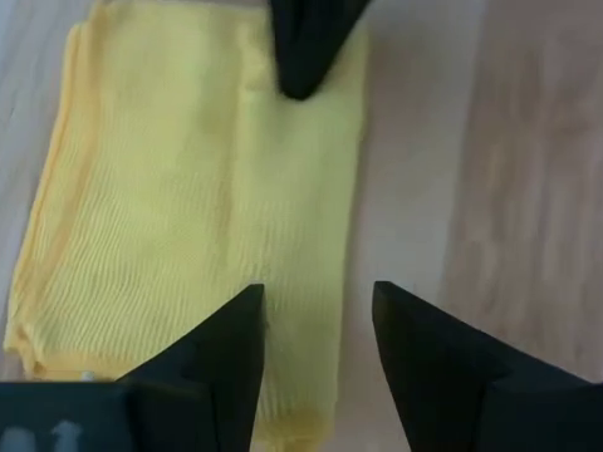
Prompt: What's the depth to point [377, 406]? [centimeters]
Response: 12.8 centimeters

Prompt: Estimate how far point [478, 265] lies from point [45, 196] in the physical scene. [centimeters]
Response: 15.7 centimeters

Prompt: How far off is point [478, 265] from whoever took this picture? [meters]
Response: 0.132 meters

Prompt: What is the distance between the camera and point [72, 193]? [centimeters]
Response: 15.0 centimeters

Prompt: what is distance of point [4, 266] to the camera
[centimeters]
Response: 16.4 centimeters

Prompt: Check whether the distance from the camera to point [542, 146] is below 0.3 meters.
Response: yes

